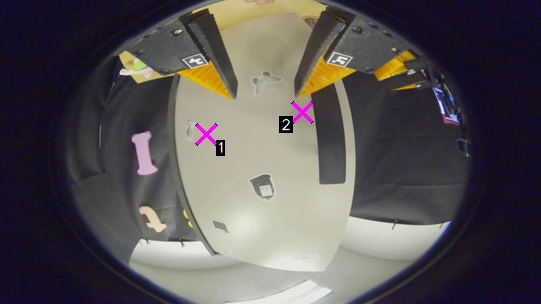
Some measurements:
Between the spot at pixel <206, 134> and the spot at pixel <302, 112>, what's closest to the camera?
the spot at pixel <302, 112>
